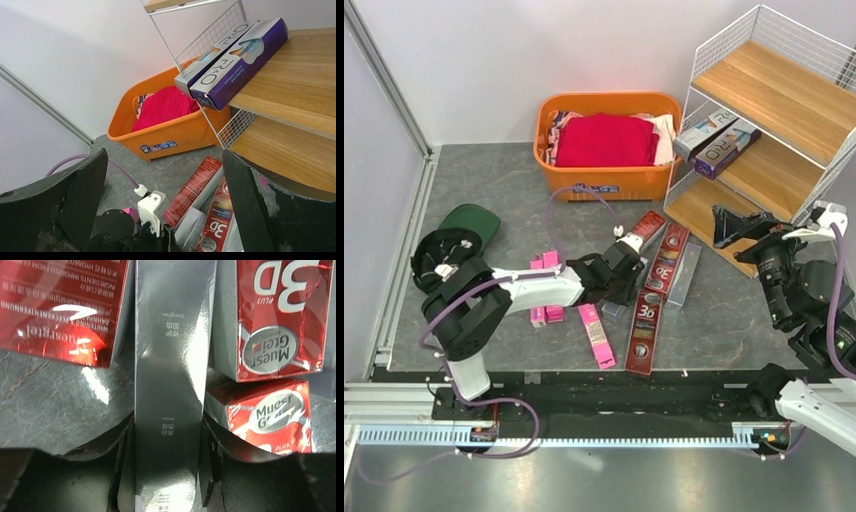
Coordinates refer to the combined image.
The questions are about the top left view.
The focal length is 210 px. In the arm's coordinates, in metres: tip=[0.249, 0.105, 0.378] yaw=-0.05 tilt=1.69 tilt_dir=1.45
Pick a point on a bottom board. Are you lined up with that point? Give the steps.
Bottom board: pixel (286, 152)
Going straight down, the gripper lands at: (222, 216)
Error right in the picture ~ 0.114 m
Error up in the picture ~ 0.212 m
Picture right, in the arm's axes = (cos(yaw), sin(yaw)) = (cos(-0.05), sin(-0.05)) = (0.999, -0.050)
Picture up, in the arm's axes = (-sin(yaw), cos(yaw)) = (0.050, 0.999)
Move = error right * picture right + error up * picture up = 0.114 * (0.999, -0.050) + 0.212 * (0.050, 0.999) = (0.124, 0.206) m
Goal = tip + move = (0.249, 0.105) + (0.124, 0.206) = (0.373, 0.311) m
Distance to move = sqrt(0.124**2 + 0.206**2) = 0.240 m
Lined up (within 0.02 m)? 0.240 >= 0.02, so no
